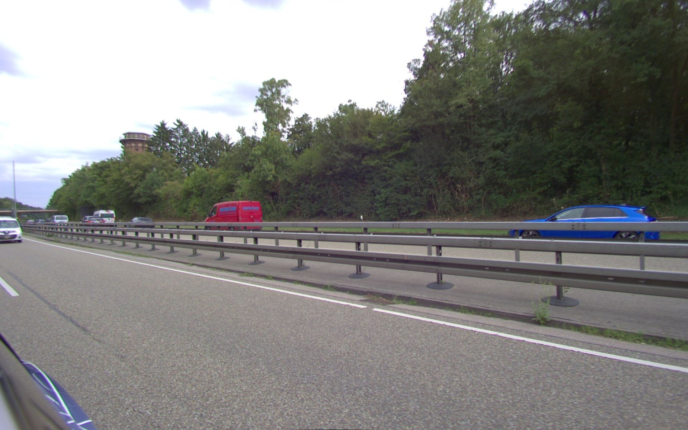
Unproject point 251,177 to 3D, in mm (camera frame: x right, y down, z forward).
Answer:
(-10251, -4063, 41724)

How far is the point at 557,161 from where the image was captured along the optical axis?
69.1ft

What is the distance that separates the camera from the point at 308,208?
111 feet

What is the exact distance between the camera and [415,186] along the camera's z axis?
2585cm

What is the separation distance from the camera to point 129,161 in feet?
229

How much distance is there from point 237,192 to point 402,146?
1985 centimetres

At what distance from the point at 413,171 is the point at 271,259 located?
17.8 meters

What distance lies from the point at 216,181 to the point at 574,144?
4218cm

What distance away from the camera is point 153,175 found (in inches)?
2469

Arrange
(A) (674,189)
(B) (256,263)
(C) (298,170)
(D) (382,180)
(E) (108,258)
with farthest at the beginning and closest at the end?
(C) (298,170) > (D) (382,180) > (A) (674,189) > (E) (108,258) > (B) (256,263)

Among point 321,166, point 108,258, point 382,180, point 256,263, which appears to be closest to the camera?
point 256,263

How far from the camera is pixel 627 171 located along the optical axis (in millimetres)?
18929

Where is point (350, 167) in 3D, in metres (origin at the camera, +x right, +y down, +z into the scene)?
(1.02, -3.72, 29.83)

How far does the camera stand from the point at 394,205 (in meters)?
27.0

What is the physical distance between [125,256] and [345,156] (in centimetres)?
1798

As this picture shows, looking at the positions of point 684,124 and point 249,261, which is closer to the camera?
point 249,261

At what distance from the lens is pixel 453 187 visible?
24.3m

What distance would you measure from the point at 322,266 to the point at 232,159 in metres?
43.1

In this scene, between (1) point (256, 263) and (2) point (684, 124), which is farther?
(2) point (684, 124)

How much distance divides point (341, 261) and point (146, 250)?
41.2ft

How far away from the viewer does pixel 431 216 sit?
25465mm

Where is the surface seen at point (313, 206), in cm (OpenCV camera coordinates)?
(-244, -70, 3416)

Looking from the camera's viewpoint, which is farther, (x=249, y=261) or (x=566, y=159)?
(x=566, y=159)
